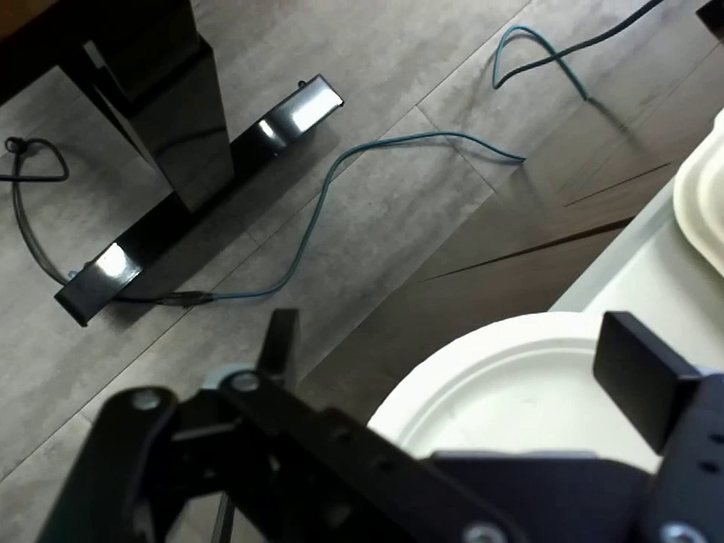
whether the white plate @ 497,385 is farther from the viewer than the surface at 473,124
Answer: No.
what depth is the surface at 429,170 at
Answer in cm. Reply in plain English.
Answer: From where the picture was taken, the surface at 429,170 is about 113.5 cm away.
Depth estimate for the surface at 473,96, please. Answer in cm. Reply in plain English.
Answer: From the look of it, the surface at 473,96 is 114.4 cm from the camera.
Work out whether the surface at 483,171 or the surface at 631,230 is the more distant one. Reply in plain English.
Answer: Of the pair the surface at 483,171 and the surface at 631,230, the one farther out is the surface at 483,171.
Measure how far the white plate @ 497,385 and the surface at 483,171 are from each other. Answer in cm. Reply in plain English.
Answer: In the real scene, the white plate @ 497,385 and the surface at 483,171 are separated by 94.0 cm, point to point.
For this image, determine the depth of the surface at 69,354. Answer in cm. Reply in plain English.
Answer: The range from the camera to the surface at 69,354 is 100.7 cm.
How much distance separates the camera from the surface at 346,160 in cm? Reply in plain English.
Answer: Along the camera's viewing axis, the surface at 346,160 is 111.3 cm out.
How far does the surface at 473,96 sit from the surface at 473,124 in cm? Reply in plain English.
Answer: Taking depth into account, the surface at 473,124 and the surface at 473,96 are 5.7 cm apart.
